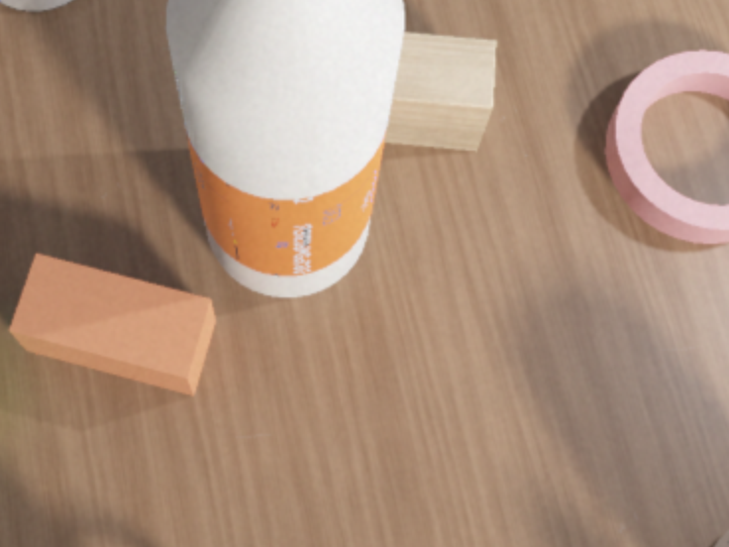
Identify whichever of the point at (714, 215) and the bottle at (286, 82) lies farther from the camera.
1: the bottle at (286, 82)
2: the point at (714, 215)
2
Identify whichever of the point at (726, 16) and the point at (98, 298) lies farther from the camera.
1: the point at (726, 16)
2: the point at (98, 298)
1
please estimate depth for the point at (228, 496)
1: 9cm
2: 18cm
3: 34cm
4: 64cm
4
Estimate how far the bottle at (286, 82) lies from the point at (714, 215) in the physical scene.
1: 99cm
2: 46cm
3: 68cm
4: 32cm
4
